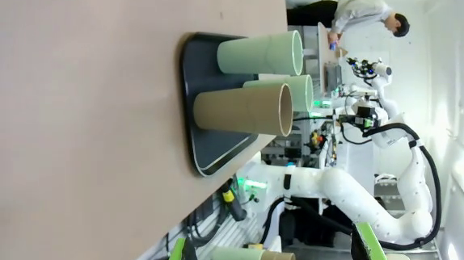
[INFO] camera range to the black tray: 56.8 cm
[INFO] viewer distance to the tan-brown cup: 46.2 cm
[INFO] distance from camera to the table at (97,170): 30.9 cm
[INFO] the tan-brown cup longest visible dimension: 17.2 cm
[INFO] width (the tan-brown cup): 7.3 cm
